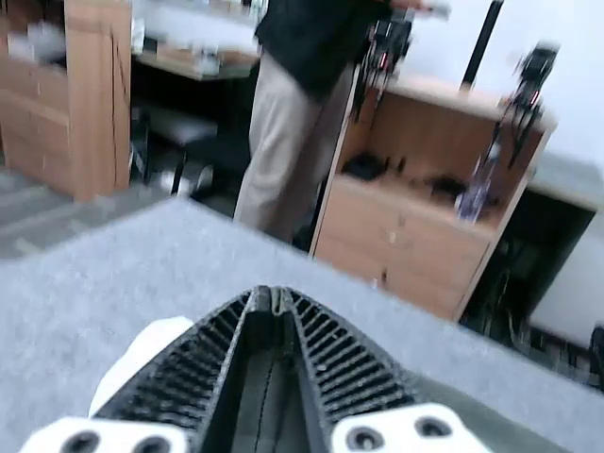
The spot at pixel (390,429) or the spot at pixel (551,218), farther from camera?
the spot at pixel (551,218)
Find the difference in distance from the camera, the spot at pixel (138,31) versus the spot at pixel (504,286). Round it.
2 ft
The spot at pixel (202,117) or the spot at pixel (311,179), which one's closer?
the spot at pixel (311,179)
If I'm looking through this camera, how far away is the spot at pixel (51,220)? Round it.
6 ft
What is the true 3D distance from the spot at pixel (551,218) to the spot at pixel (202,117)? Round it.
6 ft
